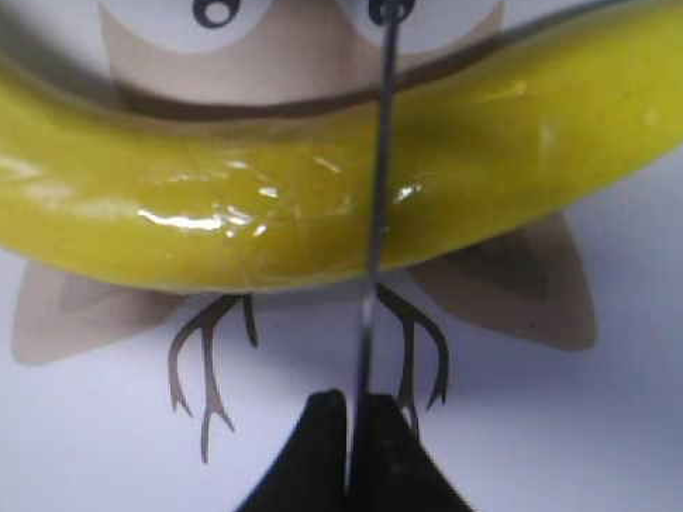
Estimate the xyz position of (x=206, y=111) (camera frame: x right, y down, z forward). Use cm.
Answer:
(-3.1, -3.3, 15.6)

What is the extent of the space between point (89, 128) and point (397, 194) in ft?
0.191

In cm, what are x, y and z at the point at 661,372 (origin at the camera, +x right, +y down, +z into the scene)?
(8.0, 2.9, 17.5)

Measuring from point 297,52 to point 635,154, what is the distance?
74mm

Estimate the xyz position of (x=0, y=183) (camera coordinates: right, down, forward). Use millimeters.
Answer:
(-61, -13, 124)

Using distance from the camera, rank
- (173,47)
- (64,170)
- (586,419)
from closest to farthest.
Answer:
(64,170) → (173,47) → (586,419)

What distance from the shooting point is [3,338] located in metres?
0.164

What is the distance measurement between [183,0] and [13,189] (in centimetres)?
5.7

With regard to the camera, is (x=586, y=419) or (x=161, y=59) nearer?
(x=161, y=59)

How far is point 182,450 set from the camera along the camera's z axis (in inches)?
6.76

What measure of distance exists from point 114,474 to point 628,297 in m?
0.134

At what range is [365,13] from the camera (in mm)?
154

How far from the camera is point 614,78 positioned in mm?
132

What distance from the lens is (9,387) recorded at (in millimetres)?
166

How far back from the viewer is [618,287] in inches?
6.69

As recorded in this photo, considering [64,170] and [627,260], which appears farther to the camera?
[627,260]

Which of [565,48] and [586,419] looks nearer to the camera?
[565,48]

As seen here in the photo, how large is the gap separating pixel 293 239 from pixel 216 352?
52 millimetres

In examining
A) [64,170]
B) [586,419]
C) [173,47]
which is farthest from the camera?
[586,419]

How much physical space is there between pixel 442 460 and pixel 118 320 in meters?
0.088

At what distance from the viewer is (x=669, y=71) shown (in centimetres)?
13.3

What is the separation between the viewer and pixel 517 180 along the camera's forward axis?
13.1 cm

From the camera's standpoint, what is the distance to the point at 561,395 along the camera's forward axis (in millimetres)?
175
